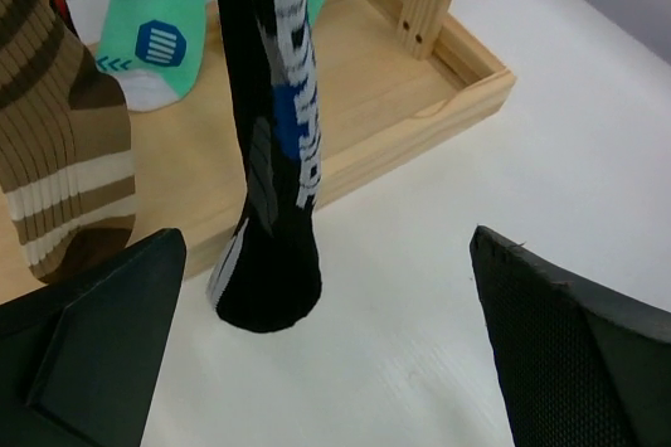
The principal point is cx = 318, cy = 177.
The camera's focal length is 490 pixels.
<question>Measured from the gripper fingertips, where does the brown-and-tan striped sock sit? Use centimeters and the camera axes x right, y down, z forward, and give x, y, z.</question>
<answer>(-14.2, -6.9, 6.7)</answer>
